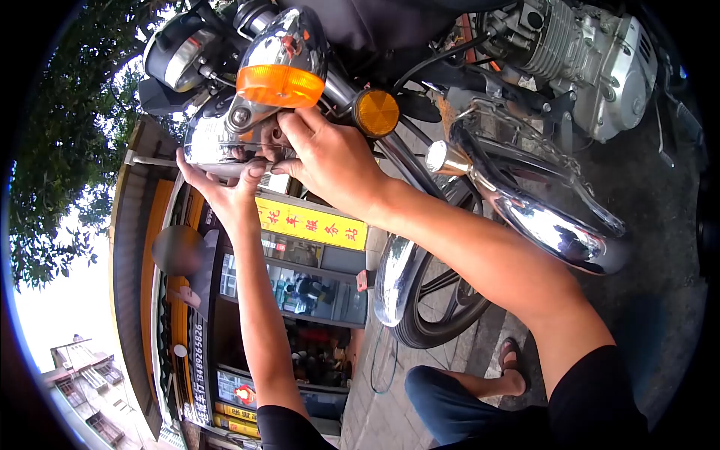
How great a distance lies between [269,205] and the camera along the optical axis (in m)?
2.635

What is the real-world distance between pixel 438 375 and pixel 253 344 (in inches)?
18.78

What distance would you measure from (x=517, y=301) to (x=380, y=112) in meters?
0.247

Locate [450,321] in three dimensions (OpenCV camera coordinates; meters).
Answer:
(0.292, 0.324, 0.682)

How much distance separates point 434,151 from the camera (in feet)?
0.524

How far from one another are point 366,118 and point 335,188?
8.2cm

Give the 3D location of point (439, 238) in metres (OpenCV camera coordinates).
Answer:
(0.074, 0.014, 0.215)

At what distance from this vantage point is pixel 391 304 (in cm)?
49.2

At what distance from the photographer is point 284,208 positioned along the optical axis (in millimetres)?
2724

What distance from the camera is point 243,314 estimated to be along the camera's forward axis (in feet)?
0.951

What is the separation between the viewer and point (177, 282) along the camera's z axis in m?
2.065

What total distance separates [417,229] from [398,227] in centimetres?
1.9

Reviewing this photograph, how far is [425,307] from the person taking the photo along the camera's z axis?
4.537 ft

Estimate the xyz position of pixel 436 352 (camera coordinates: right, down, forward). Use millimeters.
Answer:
(438, 759, 1170)

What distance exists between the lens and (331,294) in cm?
428.1

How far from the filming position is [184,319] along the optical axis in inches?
78.75
